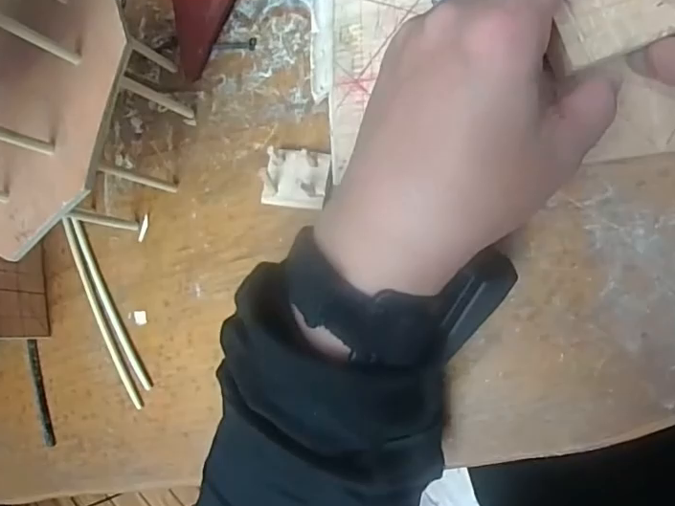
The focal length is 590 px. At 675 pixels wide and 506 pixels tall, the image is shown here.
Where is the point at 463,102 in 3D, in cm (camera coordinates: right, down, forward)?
(4.1, -5.0, 18.8)

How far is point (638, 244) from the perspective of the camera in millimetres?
259

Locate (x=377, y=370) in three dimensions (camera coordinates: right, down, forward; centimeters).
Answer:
(1.4, 4.4, 22.1)

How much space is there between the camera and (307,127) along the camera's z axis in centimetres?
32.1

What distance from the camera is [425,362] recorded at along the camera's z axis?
0.760ft

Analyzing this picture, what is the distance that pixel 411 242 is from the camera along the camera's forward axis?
0.20 m

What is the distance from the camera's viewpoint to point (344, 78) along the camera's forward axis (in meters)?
0.30

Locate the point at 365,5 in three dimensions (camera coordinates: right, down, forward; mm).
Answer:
(10, -133, 302)

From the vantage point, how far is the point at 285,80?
32.7 cm

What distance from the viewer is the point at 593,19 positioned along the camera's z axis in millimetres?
219

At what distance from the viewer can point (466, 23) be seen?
0.615ft

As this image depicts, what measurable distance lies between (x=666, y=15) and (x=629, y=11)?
0.059 ft

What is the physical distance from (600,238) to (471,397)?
0.336 ft

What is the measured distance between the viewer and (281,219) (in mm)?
323
